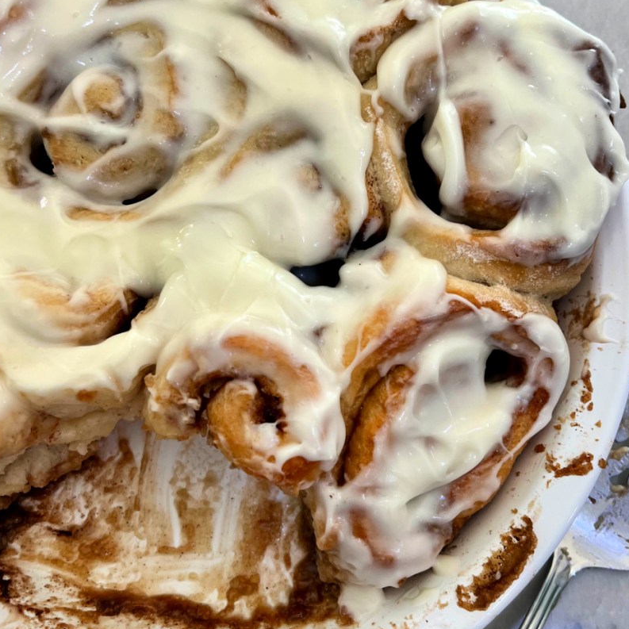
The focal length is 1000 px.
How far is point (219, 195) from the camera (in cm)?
29.8
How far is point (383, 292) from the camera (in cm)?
29.5
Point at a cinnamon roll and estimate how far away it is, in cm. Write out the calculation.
Location: (431, 423)
Endpoints: (343, 579), (509, 290)
Span in the image = √((509 - 343)² + (579 - 290)²) = 333 px
Actual span ≈ 10.0 cm
Depth = focal length · actual span / span in the image = 1000 · 10.0 / 333 = 30.0 cm
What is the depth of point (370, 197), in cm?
30.4
